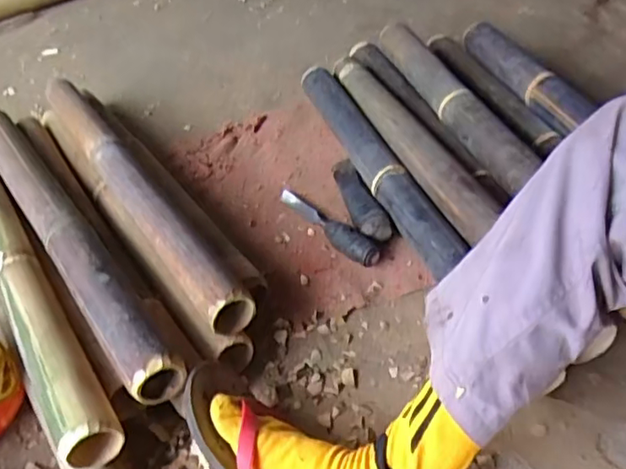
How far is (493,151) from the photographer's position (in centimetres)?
76.7

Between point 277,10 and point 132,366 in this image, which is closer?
point 132,366

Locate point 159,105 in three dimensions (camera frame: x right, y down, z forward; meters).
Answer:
(-0.299, -0.250, 1.129)

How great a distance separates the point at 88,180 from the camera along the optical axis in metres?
0.89

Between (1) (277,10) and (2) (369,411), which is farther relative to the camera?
(1) (277,10)

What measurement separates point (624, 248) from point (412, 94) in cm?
57.2

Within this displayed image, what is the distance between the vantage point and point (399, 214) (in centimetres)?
77.2

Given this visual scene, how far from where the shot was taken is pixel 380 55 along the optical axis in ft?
3.44

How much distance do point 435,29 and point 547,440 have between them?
1.05 m

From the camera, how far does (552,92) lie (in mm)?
820

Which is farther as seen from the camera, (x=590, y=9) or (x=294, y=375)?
(x=590, y=9)

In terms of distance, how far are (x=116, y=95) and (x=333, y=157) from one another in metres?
0.52

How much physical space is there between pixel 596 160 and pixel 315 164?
54.0 cm

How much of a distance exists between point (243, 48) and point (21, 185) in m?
0.70

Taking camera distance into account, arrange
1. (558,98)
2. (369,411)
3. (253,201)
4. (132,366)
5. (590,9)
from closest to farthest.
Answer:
1. (132,366)
2. (369,411)
3. (558,98)
4. (253,201)
5. (590,9)

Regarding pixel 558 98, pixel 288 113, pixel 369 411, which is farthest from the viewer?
pixel 288 113

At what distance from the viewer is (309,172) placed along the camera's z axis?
92.4 centimetres

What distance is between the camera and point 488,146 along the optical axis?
0.78m

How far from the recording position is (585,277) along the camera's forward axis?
0.44 meters

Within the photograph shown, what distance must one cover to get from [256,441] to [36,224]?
42.9 centimetres

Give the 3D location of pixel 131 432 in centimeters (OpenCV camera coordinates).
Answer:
(-19.3, 21.0, 62.0)

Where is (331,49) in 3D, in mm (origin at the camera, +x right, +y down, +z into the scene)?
(41, -405, 1276)

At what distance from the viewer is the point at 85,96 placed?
105.1cm
